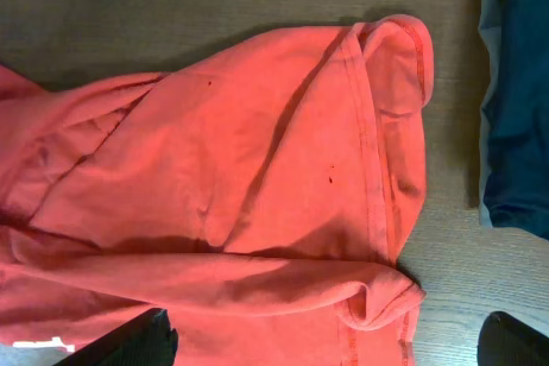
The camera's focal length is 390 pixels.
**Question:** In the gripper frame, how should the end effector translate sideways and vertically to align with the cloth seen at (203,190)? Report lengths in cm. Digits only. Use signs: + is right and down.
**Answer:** -10.5, 6.6

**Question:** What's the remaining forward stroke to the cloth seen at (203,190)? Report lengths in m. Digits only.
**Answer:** 0.224

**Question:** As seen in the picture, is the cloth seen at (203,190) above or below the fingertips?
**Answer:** above

